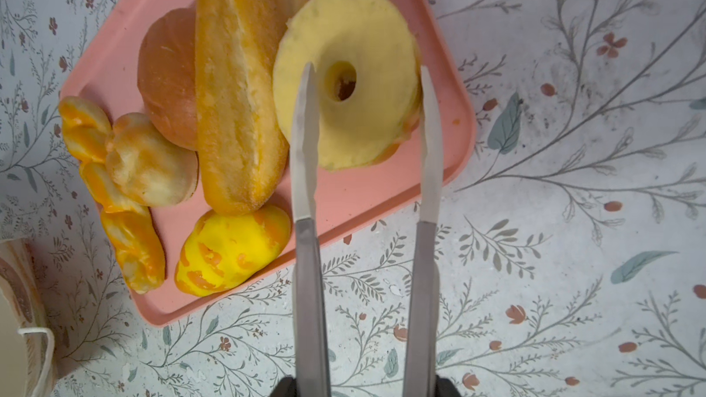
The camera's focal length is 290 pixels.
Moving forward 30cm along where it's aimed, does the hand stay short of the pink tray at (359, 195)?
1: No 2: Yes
1
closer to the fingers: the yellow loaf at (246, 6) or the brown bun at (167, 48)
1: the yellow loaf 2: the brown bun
1
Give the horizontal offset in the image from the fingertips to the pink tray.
0.3cm left
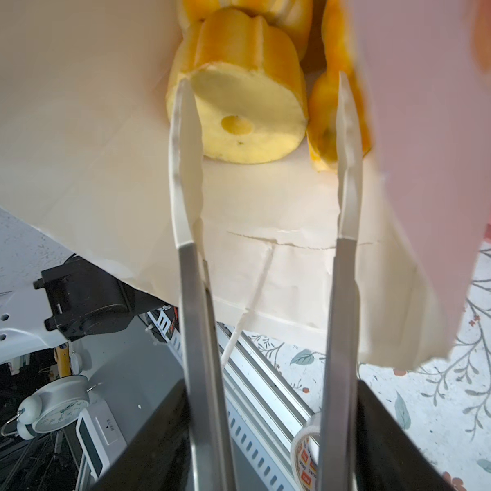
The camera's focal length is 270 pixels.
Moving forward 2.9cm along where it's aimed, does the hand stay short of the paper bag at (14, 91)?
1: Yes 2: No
1
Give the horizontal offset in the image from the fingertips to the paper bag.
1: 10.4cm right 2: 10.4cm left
2
